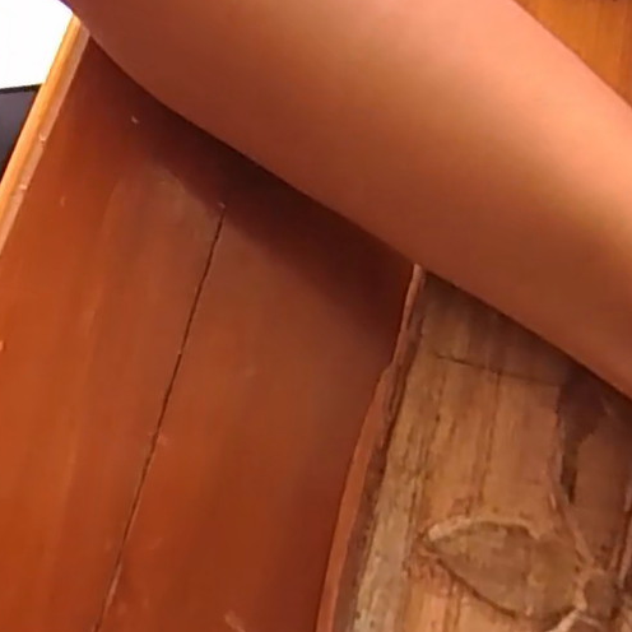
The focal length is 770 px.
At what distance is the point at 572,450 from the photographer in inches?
7.80

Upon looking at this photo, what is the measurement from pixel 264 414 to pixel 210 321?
1.33 inches

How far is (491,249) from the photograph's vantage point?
0.566ft

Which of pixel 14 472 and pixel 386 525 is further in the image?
pixel 14 472

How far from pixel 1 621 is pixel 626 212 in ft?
0.647

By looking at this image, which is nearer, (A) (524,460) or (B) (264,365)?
(A) (524,460)

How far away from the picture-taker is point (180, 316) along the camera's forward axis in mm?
248

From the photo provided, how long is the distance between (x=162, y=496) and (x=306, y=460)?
4.3 centimetres

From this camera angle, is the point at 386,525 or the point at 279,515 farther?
the point at 279,515

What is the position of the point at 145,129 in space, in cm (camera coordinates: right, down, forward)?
(-5.8, -6.5, 26.4)

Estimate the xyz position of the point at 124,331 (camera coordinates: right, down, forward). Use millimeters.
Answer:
(-59, 4, 247)

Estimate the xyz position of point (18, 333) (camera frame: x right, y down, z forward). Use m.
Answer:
(-0.092, 0.004, 0.249)

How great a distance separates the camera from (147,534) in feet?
0.769

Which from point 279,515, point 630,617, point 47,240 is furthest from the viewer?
point 47,240

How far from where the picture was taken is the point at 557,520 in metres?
0.197

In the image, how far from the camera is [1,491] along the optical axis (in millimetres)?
237

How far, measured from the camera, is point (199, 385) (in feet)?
0.796

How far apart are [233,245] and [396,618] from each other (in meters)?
0.122

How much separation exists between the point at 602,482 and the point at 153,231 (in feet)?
0.510

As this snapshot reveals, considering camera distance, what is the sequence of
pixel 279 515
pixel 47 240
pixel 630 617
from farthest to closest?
pixel 47 240 → pixel 279 515 → pixel 630 617

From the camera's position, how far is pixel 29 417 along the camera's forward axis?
0.241m

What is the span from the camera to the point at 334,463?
23.4cm

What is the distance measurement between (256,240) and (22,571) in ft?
0.382
